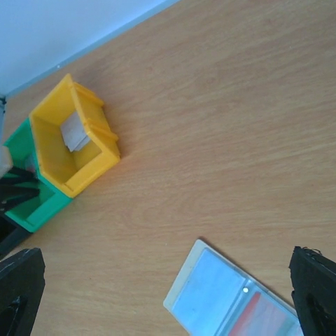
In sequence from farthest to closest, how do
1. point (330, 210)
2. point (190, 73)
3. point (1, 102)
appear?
point (1, 102), point (190, 73), point (330, 210)

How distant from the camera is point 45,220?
0.503 meters

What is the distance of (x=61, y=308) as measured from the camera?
18.42 inches

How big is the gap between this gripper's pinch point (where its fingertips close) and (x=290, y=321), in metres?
0.261

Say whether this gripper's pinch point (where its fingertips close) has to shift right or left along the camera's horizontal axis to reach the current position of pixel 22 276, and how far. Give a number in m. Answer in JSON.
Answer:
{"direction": "left", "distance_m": 0.043}

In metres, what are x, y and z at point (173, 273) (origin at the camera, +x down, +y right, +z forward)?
(0.141, 0.007, 0.370)

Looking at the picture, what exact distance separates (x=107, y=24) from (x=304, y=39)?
384 mm

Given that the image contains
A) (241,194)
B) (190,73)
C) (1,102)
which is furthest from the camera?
(1,102)

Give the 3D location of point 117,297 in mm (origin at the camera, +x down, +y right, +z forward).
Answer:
(194, -76, 411)

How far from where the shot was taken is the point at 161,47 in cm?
47.3

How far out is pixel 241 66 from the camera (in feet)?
1.247

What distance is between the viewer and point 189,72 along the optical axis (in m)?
0.427

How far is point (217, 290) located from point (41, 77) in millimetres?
647

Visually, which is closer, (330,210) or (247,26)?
(330,210)

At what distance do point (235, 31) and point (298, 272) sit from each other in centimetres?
39.0

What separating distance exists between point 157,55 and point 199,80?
10.9cm

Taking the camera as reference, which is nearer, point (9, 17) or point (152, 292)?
point (152, 292)

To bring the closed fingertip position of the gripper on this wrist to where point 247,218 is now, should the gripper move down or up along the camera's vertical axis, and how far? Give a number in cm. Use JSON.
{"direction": "down", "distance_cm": 2.8}

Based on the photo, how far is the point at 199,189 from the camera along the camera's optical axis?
1.232 feet

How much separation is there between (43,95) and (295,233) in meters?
0.611

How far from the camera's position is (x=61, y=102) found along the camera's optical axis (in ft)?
1.638

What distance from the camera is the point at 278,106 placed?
341 millimetres

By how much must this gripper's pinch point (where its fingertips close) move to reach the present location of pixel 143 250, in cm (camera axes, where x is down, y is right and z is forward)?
(8.7, -3.6, 30.8)

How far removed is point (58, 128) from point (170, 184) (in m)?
0.277

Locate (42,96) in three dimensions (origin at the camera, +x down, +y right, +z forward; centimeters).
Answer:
(-17.2, -30.1, 65.1)

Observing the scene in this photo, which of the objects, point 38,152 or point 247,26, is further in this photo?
point 38,152

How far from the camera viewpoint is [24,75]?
2.299ft
